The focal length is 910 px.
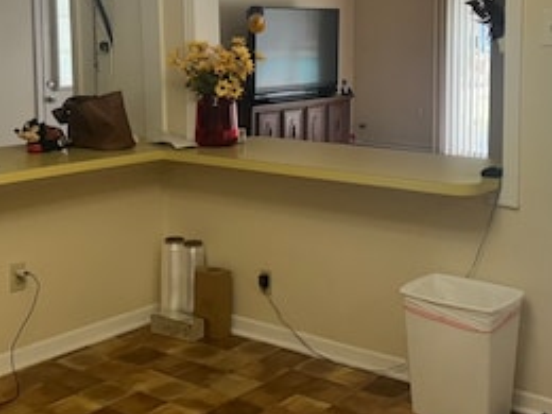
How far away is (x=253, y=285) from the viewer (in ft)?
14.0

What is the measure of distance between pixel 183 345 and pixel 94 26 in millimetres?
1619

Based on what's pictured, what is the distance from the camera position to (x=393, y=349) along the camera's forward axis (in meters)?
3.83

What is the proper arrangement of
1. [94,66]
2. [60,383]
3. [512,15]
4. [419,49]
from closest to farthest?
[512,15] → [60,383] → [94,66] → [419,49]

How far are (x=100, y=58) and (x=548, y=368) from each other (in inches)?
103

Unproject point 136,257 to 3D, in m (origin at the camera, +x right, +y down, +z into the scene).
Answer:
(-0.66, 0.24, 4.48)

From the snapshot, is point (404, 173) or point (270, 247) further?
point (270, 247)

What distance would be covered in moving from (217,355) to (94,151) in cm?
104

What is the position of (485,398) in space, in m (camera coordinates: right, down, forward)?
(0.75, 0.68, 3.27)

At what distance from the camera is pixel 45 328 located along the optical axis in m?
4.13

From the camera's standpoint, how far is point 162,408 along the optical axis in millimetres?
3599

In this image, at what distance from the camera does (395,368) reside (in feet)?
12.6

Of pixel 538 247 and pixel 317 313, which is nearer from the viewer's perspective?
pixel 538 247

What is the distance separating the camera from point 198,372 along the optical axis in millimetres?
3929

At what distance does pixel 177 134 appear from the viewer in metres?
4.39

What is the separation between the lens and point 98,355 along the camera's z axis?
13.6ft

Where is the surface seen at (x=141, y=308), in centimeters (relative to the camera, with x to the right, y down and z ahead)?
(-64, 48, 452)

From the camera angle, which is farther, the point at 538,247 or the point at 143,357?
the point at 143,357

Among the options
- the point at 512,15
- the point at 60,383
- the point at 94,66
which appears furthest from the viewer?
the point at 94,66

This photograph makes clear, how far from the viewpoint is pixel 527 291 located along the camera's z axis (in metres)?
3.37

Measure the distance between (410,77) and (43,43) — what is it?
4.47 metres

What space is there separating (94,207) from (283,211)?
875 mm

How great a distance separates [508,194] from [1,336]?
2165mm
